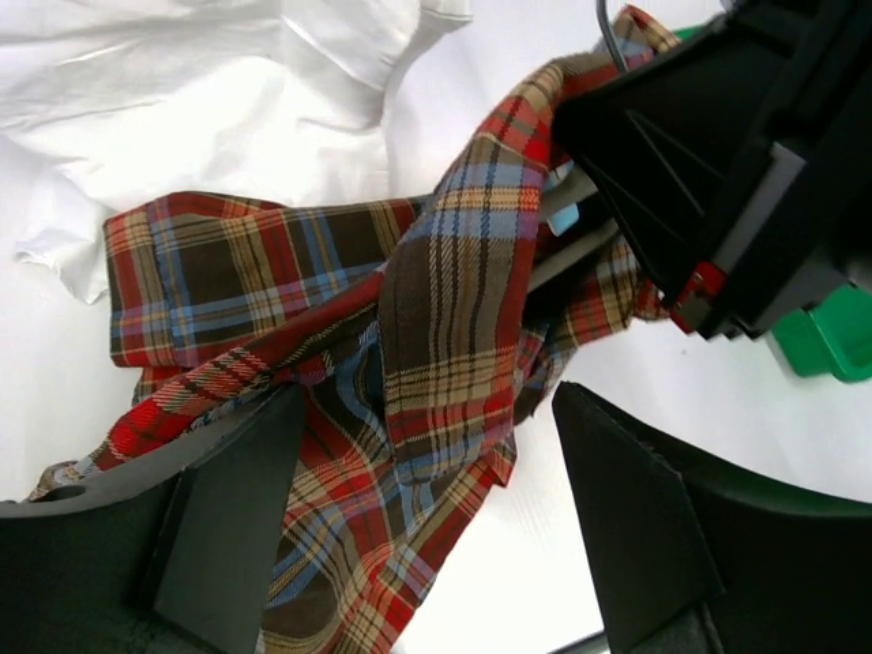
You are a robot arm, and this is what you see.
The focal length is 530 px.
Looking at the gripper, is the plaid shirt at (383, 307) off to its left or its right? Answer: In this image, the plaid shirt sits on the gripper's left.
How far does the hand have to reach forward to get level with the plaid shirt? Answer: The gripper's remaining advance to be level with the plaid shirt is 18 mm.
my fingertips and the green container at (827, 339), less than 700 mm apart? Return a boolean. Answer: True
